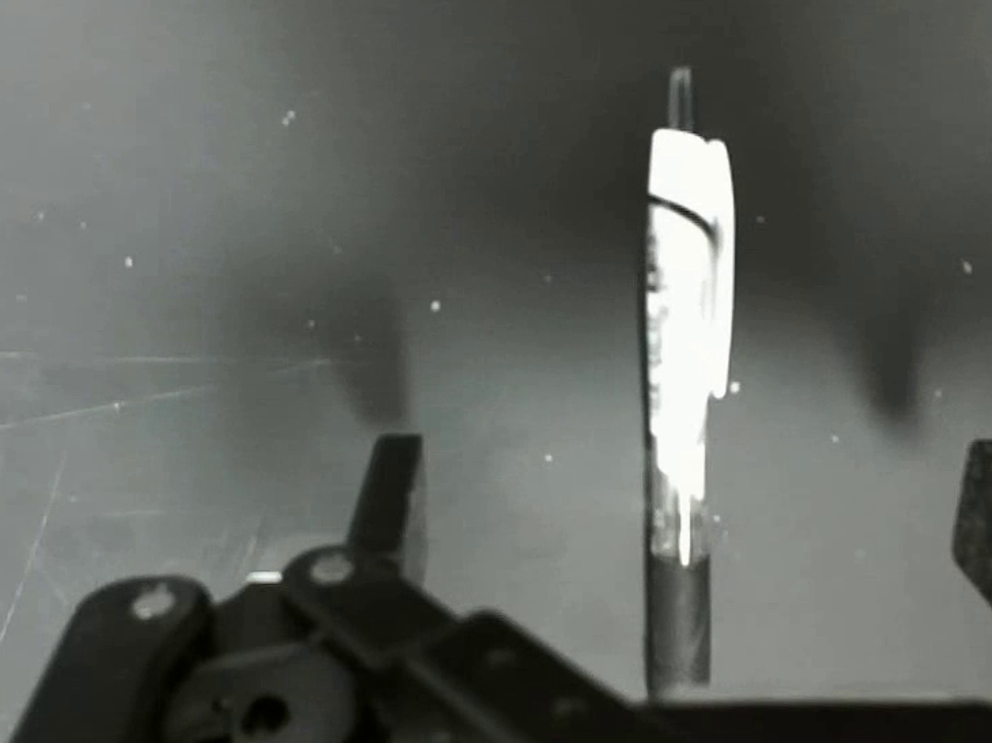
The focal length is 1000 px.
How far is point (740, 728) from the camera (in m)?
0.092
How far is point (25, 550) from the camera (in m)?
0.187
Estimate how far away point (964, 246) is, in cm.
17.7
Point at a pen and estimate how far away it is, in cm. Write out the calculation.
Position in the image: (682, 340)
Opposite edges: (642, 382), (727, 382)
Size in the image = 727 - 642 = 85 px
Real size ≈ 1.6 cm
Depth = focal length · real size / size in the image = 1000 · 1.6 / 85 = 18.8 cm
